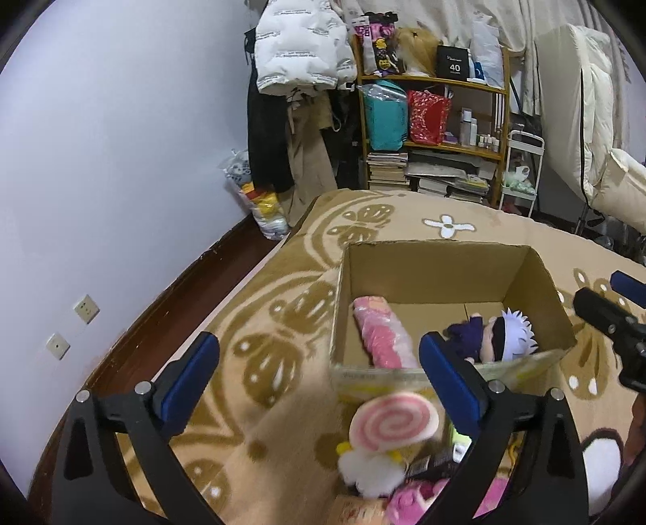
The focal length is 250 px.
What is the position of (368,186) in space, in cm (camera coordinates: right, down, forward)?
(24.8, -38.7, 119.9)

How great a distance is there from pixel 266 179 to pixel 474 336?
1.025 metres

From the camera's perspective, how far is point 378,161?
1083 millimetres

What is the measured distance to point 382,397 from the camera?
0.196 meters

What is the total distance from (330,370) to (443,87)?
1172 mm

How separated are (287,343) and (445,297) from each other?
22.2 centimetres

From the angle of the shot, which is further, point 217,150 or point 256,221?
point 256,221

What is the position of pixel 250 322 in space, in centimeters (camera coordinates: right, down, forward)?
(-10.0, 8.6, 34.8)

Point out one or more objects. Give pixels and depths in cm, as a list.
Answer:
- round pink-swirl plush cushion (393, 420): 17.6 cm
- open cardboard box (436, 258): 26.5 cm

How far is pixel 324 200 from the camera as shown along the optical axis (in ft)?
2.367

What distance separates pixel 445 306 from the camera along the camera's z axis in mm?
315

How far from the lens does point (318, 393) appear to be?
0.828ft

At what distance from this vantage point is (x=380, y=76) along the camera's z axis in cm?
83.3

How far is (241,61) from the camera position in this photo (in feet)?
3.029

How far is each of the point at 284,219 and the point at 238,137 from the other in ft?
1.603

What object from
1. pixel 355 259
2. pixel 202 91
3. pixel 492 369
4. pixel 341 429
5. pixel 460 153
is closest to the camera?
pixel 492 369

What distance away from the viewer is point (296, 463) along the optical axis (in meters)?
0.189

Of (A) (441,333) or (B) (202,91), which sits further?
(B) (202,91)
